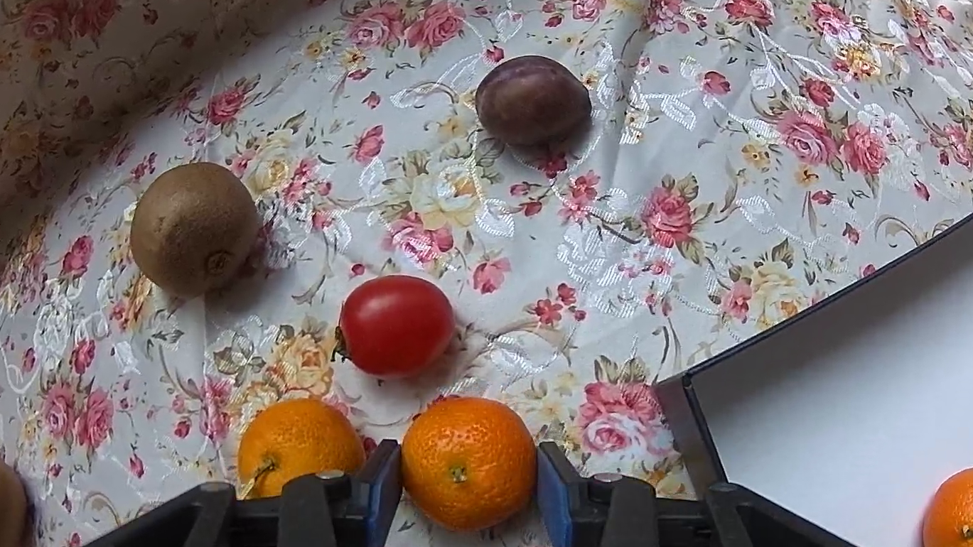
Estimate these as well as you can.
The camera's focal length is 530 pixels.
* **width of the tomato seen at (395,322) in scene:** 3.7 cm
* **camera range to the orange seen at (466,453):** 12.5 cm
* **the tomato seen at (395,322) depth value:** 16.3 cm
